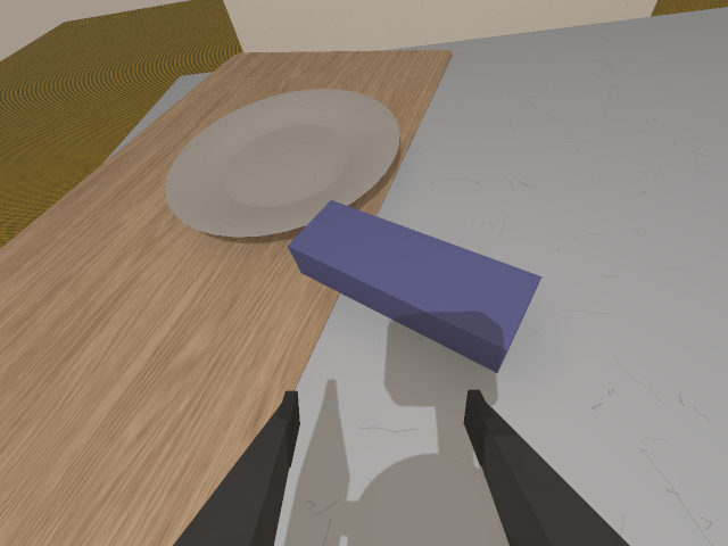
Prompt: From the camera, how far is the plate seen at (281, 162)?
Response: about 13.3 inches

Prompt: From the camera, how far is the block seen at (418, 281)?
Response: about 7.6 inches

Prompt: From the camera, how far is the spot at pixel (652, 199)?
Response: about 9.7 inches

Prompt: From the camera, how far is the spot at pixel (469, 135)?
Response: about 12.8 inches

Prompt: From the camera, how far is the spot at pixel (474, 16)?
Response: about 25.2 inches

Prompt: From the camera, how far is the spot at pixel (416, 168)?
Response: about 12.1 inches

